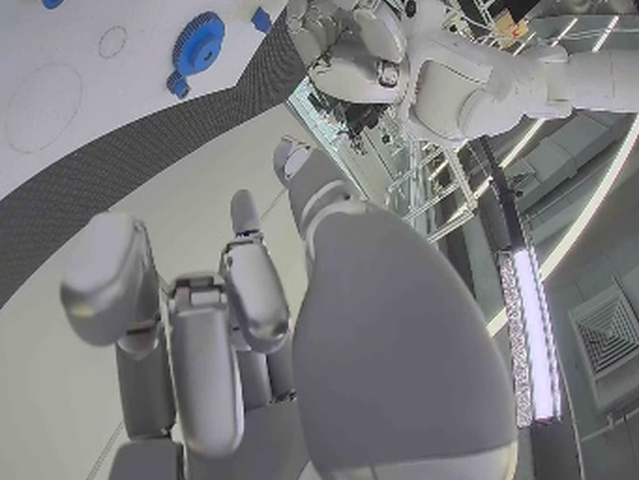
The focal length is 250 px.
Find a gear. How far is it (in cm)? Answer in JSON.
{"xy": [203, 42], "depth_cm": 20.8}
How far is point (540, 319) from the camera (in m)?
0.478
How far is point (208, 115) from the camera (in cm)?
40.8
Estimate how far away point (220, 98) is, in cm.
39.5
